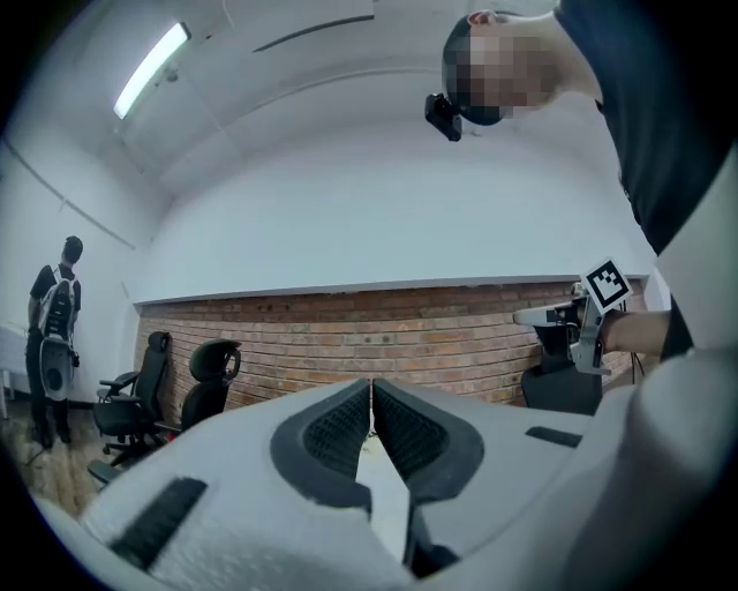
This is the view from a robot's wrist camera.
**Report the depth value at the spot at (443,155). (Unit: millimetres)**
About 970 millimetres.

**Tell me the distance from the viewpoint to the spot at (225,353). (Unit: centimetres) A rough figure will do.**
About 57 centimetres.

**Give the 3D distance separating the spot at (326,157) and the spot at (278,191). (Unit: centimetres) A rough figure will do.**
About 47 centimetres.

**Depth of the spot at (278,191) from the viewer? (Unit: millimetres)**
About 1094 millimetres.

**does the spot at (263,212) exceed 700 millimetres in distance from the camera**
Yes.

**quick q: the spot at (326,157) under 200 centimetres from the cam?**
Yes.

